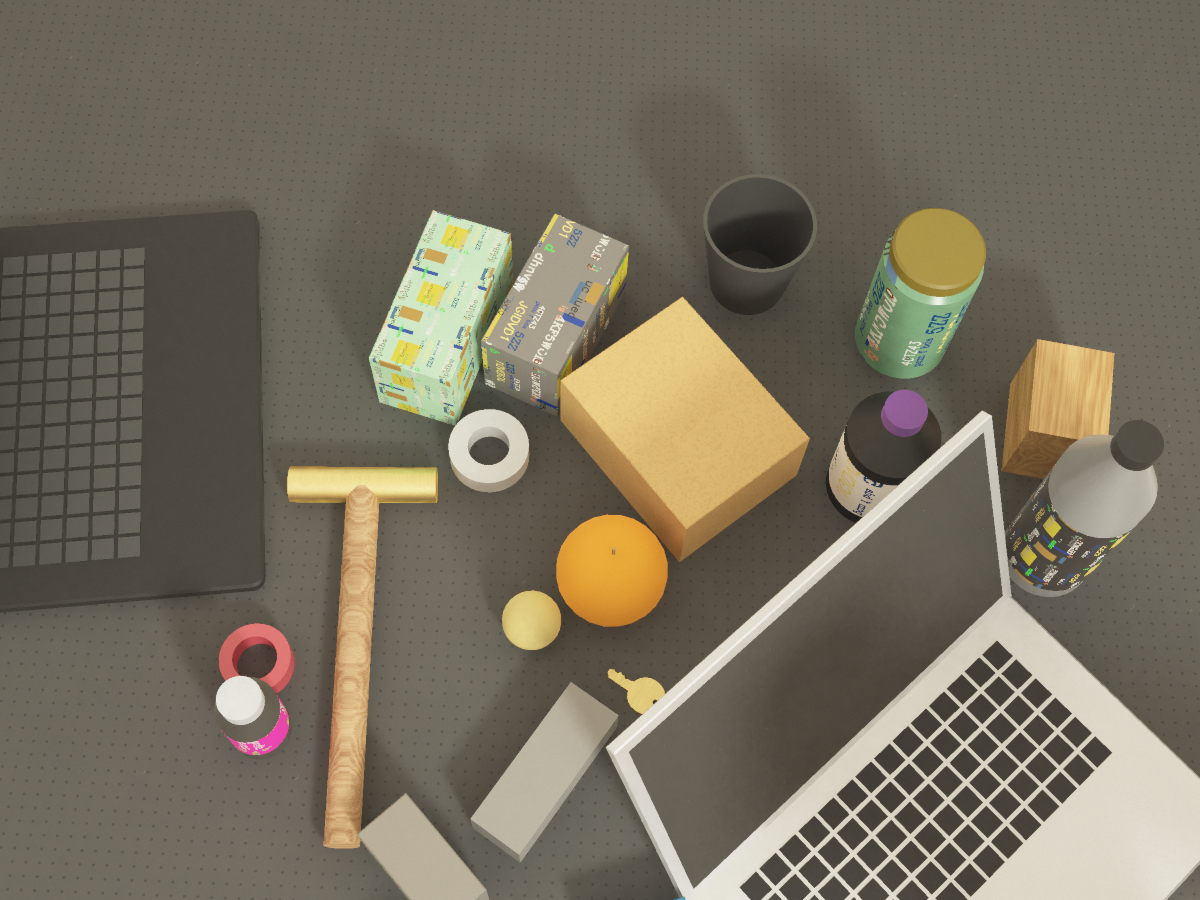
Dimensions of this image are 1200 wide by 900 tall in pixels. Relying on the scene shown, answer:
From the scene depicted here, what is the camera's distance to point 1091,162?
1342mm

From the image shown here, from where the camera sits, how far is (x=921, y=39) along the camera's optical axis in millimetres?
1388

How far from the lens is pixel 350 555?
1161 millimetres

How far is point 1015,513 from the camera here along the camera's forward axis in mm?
1214

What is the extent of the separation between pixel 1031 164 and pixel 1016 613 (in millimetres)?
404

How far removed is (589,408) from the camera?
1.16 metres

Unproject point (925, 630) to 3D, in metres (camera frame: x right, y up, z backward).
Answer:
(0.228, -0.127, -1.113)

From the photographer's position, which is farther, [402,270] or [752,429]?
[402,270]

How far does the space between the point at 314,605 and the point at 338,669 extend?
0.208ft

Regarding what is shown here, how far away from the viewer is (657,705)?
3.111 feet

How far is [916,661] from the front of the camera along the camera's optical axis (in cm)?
112.7

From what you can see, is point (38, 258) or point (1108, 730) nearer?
point (1108, 730)

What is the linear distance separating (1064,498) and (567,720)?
1.216 ft

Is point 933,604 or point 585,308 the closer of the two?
point 933,604

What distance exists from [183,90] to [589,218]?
0.37 m

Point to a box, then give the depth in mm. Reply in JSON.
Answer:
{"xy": [554, 312], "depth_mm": 1186}

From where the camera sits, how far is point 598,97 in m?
1.35

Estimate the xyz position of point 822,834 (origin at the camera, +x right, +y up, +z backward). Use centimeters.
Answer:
(15.5, -26.7, -110.1)
